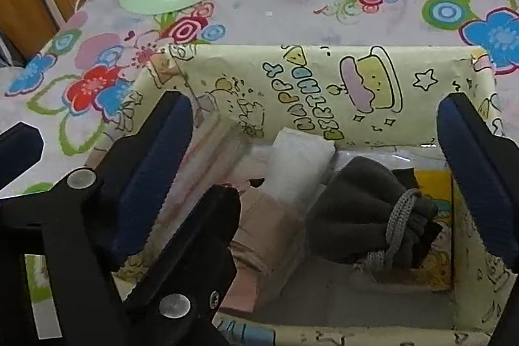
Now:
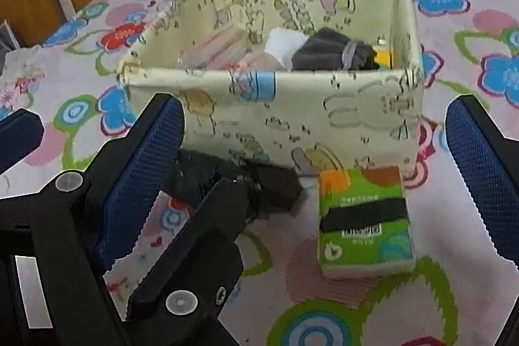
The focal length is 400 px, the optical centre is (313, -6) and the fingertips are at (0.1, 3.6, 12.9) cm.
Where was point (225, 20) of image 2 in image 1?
[209, 107]
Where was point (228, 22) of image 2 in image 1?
[214, 112]
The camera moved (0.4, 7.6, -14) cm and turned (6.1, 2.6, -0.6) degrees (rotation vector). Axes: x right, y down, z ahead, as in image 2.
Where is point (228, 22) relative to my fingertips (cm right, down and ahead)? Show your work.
Same point in image 1: (214, 112)
Lens distortion: small
Without the rotation = (214, 112) rotated by (-6.1, -2.6, 0.6) degrees = (189, 161)
Disparity in y = 161 - 22 = 139 px
Pixels from centre = 161 - (-6) = 167 px
Depth = (focal length · move down - pixels from centre · move ahead) / disparity = (400 · 7.6 - 167 · (-14)) / 139 = (3040 - (-2338)) / 139 = 5378 / 139 = 38.7 cm
Right of the camera ≈ -8.4 cm
Down from the camera ≈ 2.7 cm
Offset = (right, down, depth) - fingertips = (-8.4, 2.7, 38.7) - (0.1, 3.6, 12.9) = (-8.5, -0.9, 25.8) cm
If I closed now, would that point be between the fingertips? no
